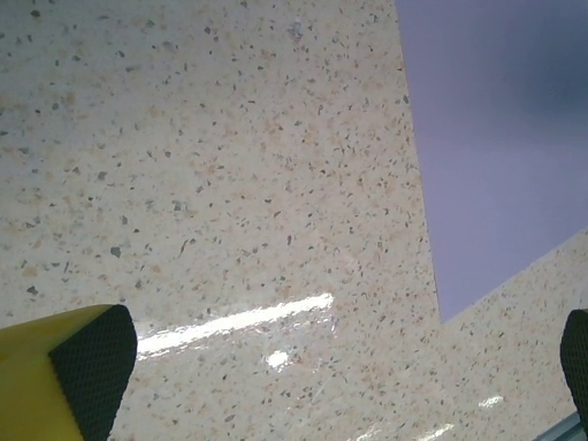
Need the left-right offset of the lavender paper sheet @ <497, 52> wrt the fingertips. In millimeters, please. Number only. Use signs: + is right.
94

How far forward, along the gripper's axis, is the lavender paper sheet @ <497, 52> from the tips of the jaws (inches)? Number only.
8.6

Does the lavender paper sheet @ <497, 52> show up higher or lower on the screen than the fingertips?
higher

